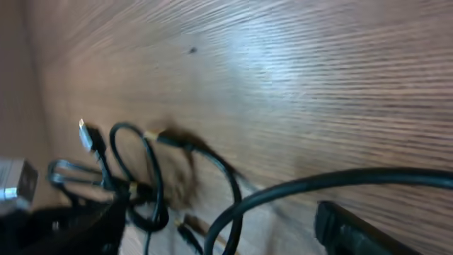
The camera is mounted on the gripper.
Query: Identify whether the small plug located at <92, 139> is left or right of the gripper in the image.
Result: left
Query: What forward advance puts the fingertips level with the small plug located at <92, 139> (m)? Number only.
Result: 0.095
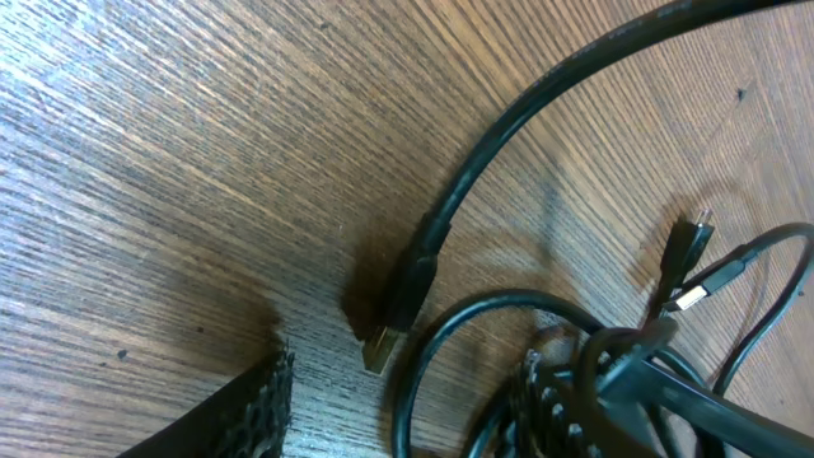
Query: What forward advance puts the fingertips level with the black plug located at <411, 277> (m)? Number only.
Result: 0.020
